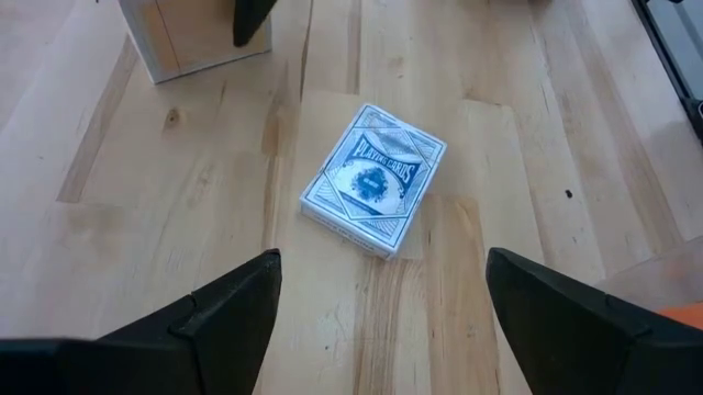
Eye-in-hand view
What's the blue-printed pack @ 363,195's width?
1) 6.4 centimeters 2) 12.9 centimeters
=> 1
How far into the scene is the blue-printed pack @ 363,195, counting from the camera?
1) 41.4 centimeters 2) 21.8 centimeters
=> 2
